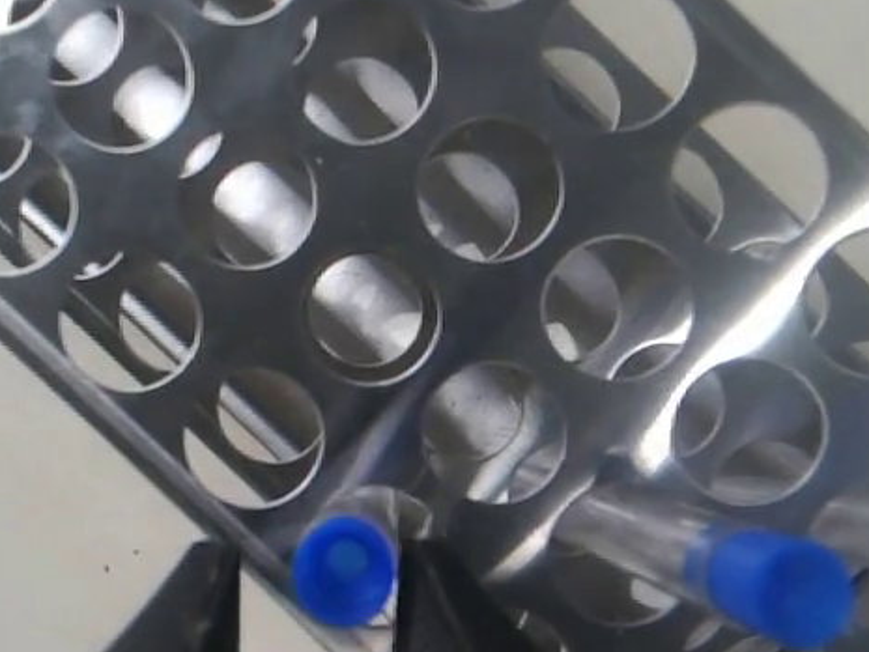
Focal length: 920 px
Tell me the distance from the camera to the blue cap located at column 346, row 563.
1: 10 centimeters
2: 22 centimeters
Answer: 1
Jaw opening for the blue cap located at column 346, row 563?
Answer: 1 centimeter
